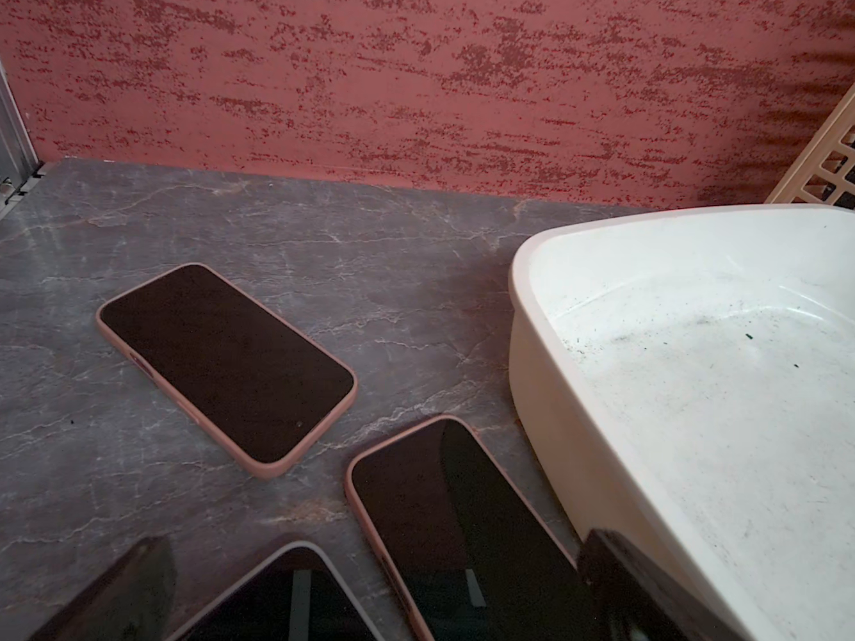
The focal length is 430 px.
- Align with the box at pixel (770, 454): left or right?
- Right.
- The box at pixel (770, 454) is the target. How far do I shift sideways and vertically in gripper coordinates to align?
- 8.9in to the right, 3.8in down.
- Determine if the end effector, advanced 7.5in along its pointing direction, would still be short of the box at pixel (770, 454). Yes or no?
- No.
